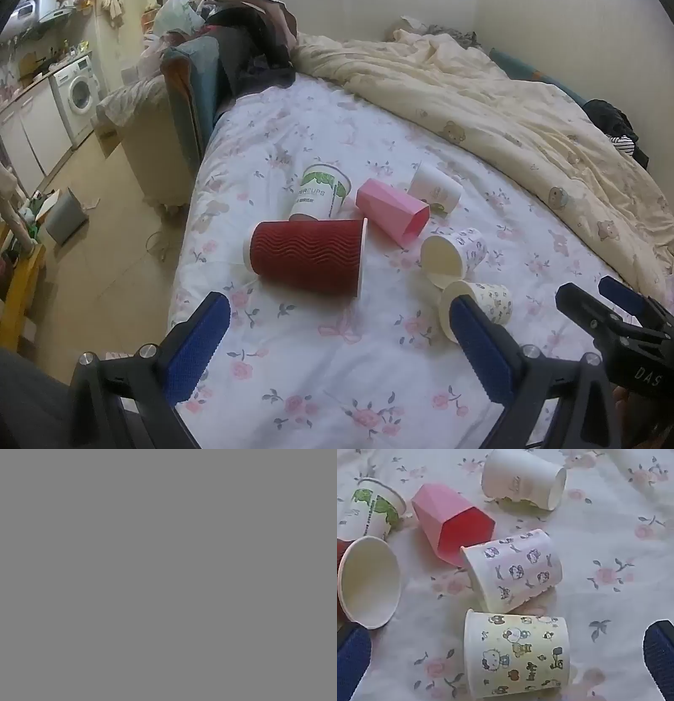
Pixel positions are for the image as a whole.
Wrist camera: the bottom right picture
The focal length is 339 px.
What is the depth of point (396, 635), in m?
0.301
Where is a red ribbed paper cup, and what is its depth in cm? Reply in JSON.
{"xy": [339, 584], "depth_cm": 25.7}
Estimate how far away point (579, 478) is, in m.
0.421
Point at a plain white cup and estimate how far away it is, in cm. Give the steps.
Location: (523, 477)
Opposite edges: (483, 468), (564, 485)
Size in pixels = sqrt((564 - 483)^2 + (485 - 468)^2) = 83 px
Actual size: about 9.4 cm
Depth = focal length * actual size / size in pixels = 339 * 9.4 / 83 = 38.4 cm
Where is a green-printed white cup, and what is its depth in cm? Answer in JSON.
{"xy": [375, 507], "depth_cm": 36.3}
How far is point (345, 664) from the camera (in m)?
0.089
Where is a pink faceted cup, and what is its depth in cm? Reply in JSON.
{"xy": [452, 524], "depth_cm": 32.0}
